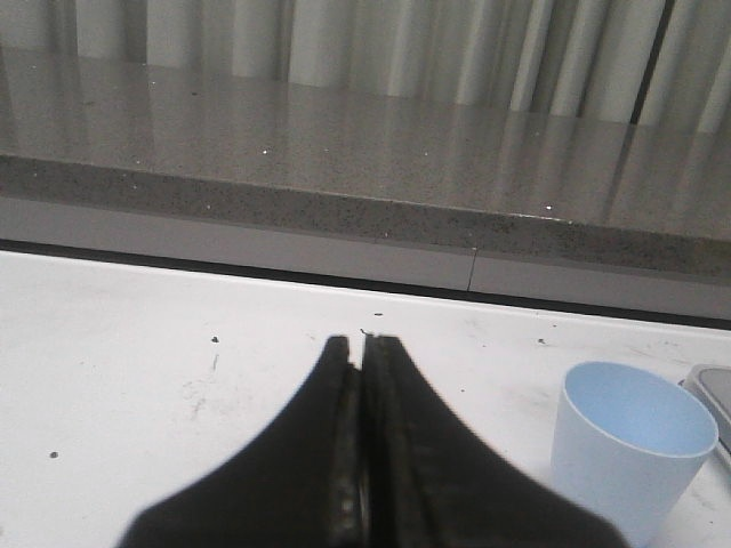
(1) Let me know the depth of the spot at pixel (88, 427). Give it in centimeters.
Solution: approx. 34.8 cm
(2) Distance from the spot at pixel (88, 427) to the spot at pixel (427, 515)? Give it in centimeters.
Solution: approx. 34.7 cm
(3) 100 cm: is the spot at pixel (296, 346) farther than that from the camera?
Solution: nope
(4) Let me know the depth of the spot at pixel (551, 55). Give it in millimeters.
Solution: approx. 1091 mm
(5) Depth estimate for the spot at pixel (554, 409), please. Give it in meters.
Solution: approx. 0.416 m
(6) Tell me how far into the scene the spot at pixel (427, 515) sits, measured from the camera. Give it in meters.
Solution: approx. 0.061 m
